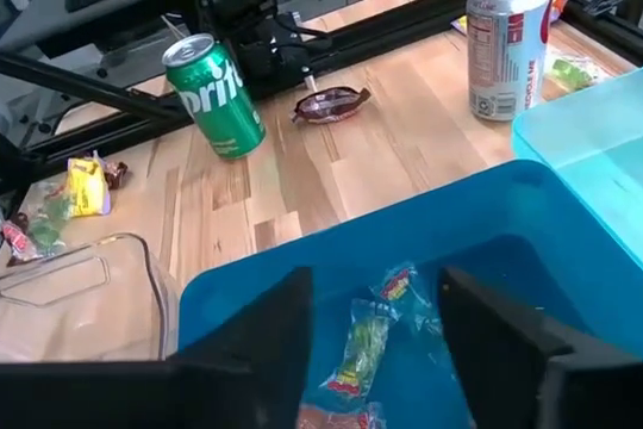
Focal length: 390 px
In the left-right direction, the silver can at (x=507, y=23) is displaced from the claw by twelve centimetres to the right.
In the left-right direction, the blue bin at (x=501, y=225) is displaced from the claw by eleven centimetres to the right.
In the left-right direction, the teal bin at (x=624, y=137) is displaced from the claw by twenty-two centimetres to the right.
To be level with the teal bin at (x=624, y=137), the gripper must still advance twenty-three centimetres.
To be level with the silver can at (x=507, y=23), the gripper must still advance twenty-four centimetres.
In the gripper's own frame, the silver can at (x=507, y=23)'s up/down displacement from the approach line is nine centimetres up.
